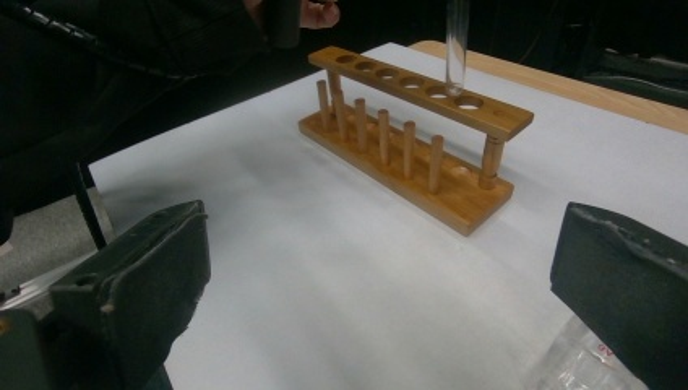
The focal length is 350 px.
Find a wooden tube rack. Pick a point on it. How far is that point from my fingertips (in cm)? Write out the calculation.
Where the fingertips would meet: at (371, 215), depth ≈ 11.2 cm
Wooden tube rack: at (460, 190), depth ≈ 30.9 cm
Forward = object depth − fingertip depth = 30.9 − 11.2 = 19.7 cm
Right of the fingertips ≈ 9.3 cm
Down from the fingertips ≈ -1.0 cm
Distance = √(forward² + right² + down²) = √(19.7² + 9.3² + (-1.0)²) = 21.8 cm
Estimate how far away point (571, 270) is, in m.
0.081
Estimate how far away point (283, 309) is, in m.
0.255
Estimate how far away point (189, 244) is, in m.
0.078
